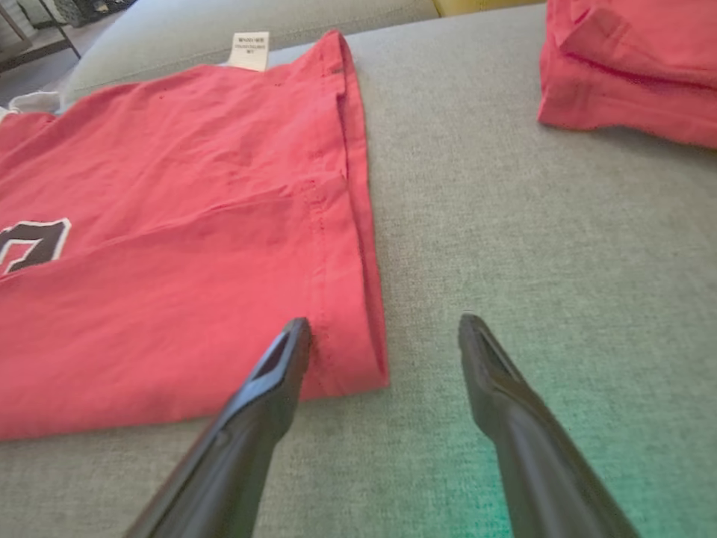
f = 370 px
### In terms of distance to the camera, which is greater: the surface at column 588, row 33 or the surface at column 605, row 265? Reply in plain English.
Between the surface at column 588, row 33 and the surface at column 605, row 265, the object deeper in the scene is the surface at column 588, row 33.

### I want to know how far the surface at column 420, row 390 is from the camera. Use inches. Reply in plain English.
The surface at column 420, row 390 is at a depth of 4.3 in.

### How far apart are the surface at column 467, row 63 and the surface at column 664, row 175 in real space, point to point? Use inches. Reply in plain English.
distance from the surface at column 467, row 63 to the surface at column 664, row 175 is roughly 5.3 in

### Say the depth of the surface at column 516, row 134. Use inches. Reply in plain English.
The surface at column 516, row 134 appears at a camera distance of 6.8 in.

### Say whether the surface at column 172, row 159 sits closer to the lens than the surface at column 664, row 175 does.
no

### distance from the surface at column 605, row 265 to the surface at column 588, row 33? Use inches. Reply in plain English.
Measured in 3D, the distance from the surface at column 605, row 265 to the surface at column 588, row 33 is 3.8 in.

### Could you tell me how far apart the surface at column 516, row 134 and the surface at column 420, row 390 really are? Use inches. Reply in plain English.
Straight-line distance, the surface at column 516, row 134 to the surface at column 420, row 390: 5.1 in.

### Camera distance of the surface at column 467, row 63? Use inches. Reply in plain English.
The surface at column 467, row 63 lies at roughly 9.0 in from the camera.

